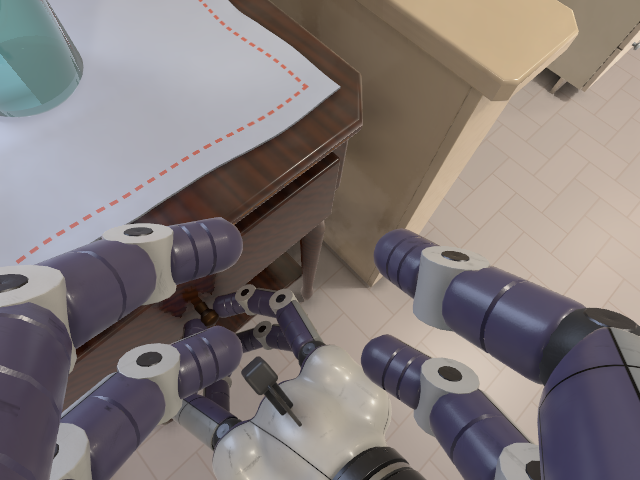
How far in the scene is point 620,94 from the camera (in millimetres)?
1646

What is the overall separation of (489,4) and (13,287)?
0.597 meters

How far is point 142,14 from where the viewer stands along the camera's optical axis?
1.528 ft

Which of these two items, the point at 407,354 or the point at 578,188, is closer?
the point at 407,354

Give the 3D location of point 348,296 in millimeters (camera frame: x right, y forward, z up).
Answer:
(89, 1230, -177)

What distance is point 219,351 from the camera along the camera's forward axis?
19.0 centimetres

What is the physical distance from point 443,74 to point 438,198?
1.319ft

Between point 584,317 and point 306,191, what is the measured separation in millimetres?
356

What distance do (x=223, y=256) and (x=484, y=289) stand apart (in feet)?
0.351

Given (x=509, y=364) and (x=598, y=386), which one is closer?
(x=598, y=386)

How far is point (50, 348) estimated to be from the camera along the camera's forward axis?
0.090 metres

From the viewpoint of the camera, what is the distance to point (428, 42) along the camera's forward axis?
49.9 centimetres

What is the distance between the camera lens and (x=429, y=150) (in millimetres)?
633

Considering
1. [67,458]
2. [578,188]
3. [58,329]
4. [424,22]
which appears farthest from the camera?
[578,188]

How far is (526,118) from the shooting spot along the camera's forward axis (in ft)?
5.136

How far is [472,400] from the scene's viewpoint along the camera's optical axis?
0.161m

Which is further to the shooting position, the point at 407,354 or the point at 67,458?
the point at 407,354

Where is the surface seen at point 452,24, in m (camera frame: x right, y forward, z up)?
(0.165, 0.490, 0.269)

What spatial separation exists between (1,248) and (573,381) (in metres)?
0.418

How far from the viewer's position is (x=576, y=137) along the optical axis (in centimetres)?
153.9

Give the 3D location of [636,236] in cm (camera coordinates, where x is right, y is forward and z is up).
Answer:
(110.6, 137.3, 1.2)

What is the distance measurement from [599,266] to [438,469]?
2.808 feet

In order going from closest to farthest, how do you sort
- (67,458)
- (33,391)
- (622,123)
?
(33,391) < (67,458) < (622,123)
